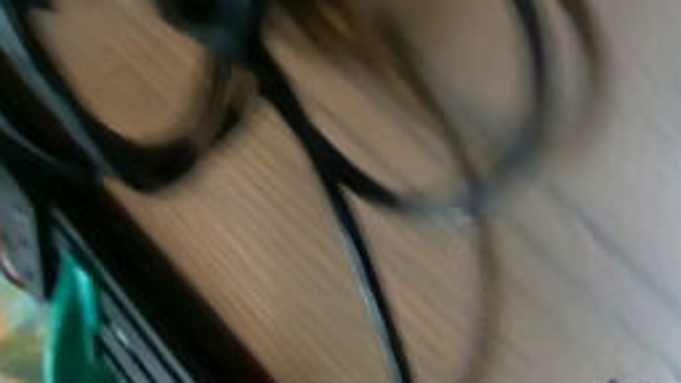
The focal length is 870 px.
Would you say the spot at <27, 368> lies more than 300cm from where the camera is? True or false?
false
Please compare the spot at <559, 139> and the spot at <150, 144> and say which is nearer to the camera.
spot at <559, 139>
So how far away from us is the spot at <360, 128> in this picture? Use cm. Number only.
19.9
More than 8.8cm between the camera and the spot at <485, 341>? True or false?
true
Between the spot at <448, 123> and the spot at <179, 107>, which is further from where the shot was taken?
spot at <179, 107>
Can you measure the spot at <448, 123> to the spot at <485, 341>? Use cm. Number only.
4.8
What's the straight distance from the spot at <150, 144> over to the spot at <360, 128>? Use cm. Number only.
12.3
